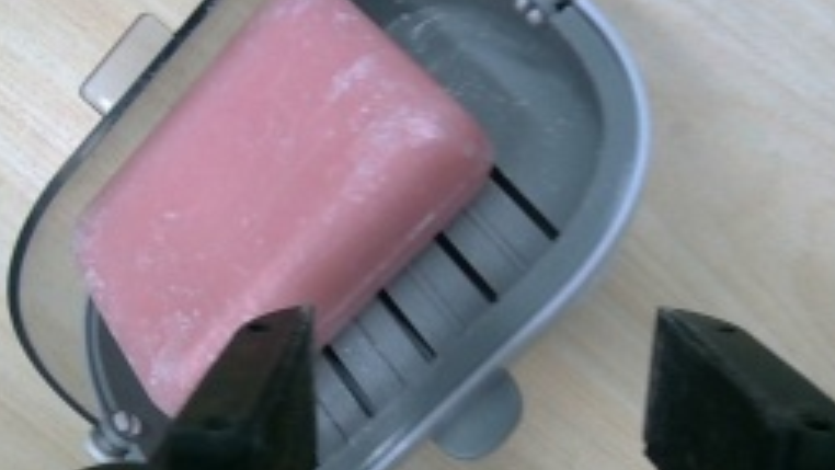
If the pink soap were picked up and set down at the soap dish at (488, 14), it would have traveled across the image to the right.
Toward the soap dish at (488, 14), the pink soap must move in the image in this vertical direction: up.
